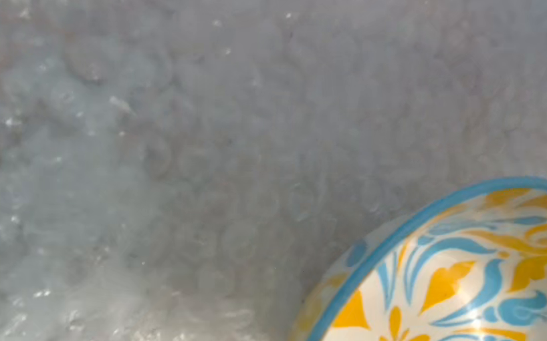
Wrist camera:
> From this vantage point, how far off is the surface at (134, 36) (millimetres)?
Close to 117 millimetres.
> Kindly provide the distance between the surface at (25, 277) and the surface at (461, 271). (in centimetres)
That's roughly 11.9 centimetres.
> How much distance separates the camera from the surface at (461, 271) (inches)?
It's roughly 5.4 inches from the lens.
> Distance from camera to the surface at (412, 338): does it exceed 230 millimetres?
no
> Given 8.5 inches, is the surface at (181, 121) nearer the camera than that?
yes
